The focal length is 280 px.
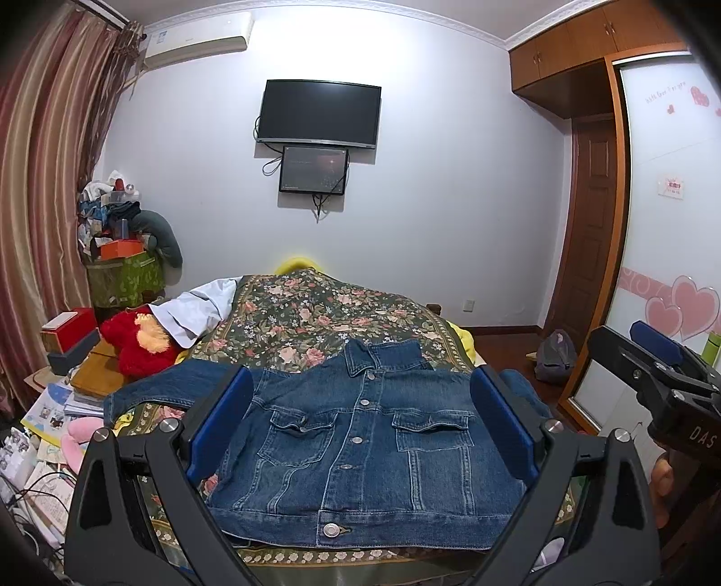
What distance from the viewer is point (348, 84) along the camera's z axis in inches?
54.92

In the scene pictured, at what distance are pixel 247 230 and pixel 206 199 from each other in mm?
368

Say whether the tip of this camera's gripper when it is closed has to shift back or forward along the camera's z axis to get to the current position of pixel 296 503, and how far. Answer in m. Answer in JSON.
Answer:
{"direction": "forward", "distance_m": 0.114}

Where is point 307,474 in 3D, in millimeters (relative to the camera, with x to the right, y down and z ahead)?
(-69, 234, 290)

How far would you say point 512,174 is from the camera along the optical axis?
178.3 centimetres

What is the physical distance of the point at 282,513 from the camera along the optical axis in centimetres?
23.3

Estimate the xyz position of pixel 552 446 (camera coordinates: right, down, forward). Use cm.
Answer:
(5.6, 4.6, 5.7)

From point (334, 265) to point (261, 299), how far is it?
951mm

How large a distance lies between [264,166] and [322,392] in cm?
150.7

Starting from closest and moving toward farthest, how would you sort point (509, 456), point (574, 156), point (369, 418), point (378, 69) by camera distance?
1. point (509, 456)
2. point (369, 418)
3. point (378, 69)
4. point (574, 156)

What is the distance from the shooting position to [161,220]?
137.5 centimetres

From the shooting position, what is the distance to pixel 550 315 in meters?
2.087

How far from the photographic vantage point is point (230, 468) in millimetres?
326

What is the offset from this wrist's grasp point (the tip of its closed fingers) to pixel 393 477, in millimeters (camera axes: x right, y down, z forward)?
(36, 180, 133)

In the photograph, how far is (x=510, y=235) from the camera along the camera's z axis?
1940 millimetres

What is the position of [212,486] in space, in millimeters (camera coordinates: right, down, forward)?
(-226, 296, 294)

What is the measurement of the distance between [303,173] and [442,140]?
3.177 feet

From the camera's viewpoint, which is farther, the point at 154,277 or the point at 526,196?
the point at 526,196

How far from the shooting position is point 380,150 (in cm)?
162.0

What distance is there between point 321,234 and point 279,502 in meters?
1.624

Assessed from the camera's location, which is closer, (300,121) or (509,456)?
(509,456)

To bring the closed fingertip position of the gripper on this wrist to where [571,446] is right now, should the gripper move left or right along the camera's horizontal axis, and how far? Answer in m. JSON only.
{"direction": "right", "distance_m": 0.062}

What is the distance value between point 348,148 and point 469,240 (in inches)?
42.19

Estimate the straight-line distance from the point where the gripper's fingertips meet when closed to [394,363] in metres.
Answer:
0.506

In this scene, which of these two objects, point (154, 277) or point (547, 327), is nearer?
point (154, 277)

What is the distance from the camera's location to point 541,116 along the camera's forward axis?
164.4cm

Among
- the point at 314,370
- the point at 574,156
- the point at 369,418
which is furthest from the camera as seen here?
the point at 574,156
